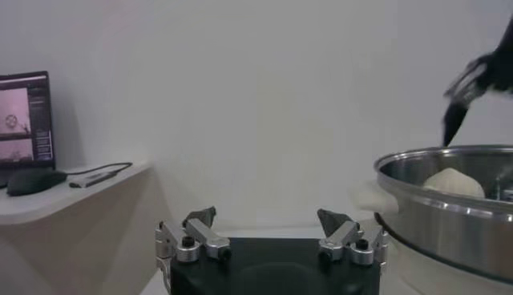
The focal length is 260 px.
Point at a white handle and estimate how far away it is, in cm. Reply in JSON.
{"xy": [371, 199], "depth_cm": 32.1}
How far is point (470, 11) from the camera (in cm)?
57.7
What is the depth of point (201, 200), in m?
0.718
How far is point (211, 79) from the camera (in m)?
0.667
